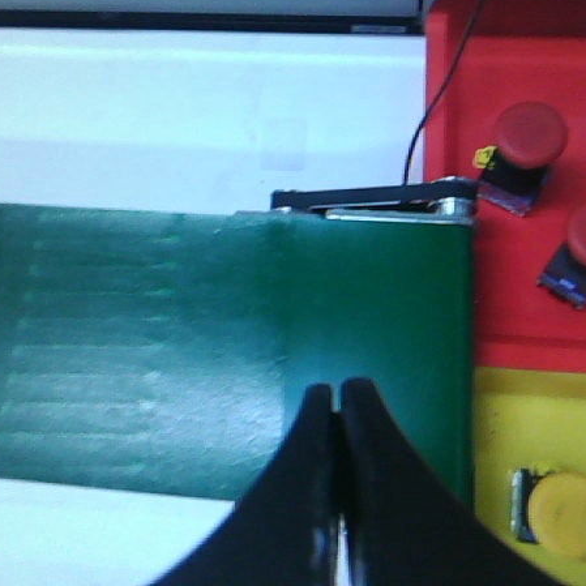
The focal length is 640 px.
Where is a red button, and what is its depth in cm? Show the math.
Pixel: (530, 132)
Endpoints: (495, 135), (567, 135)
Apparent span = 567 - 495 = 72 px
Actual span ≈ 3.7 cm
Distance = focal length × actual span / apparent span = 640 × 3.7 / 72 = 32.9 cm
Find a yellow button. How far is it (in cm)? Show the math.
Pixel: (570, 513)
Endpoints: (563, 554), (583, 475)
Apparent span = √((583 - 563)² + (554 - 475)²) = 81 px
Actual span ≈ 3.5 cm
Distance = focal length × actual span / apparent span = 640 × 3.5 / 81 = 27.7 cm
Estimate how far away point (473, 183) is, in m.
0.343
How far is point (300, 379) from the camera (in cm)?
31.8
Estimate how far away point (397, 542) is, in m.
0.067
